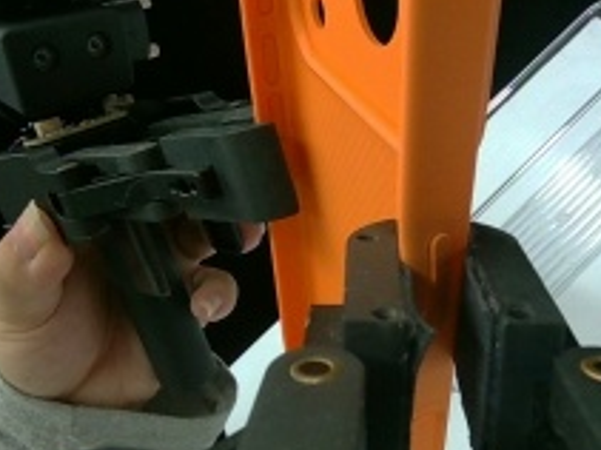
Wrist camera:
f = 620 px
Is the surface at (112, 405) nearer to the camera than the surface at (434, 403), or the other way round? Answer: surface at (434, 403)
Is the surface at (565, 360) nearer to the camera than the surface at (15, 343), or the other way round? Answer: surface at (565, 360)
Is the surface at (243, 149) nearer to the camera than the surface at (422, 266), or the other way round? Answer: surface at (422, 266)
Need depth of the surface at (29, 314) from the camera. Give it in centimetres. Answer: 24.3
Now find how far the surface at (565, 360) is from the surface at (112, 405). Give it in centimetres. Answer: 25.0
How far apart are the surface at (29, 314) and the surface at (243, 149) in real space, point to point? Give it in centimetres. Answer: 11.2
